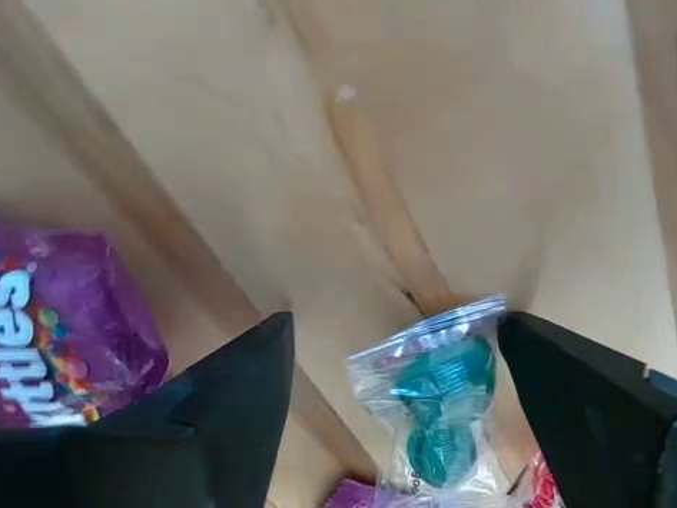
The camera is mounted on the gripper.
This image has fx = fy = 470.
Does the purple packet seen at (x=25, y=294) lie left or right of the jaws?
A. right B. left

B

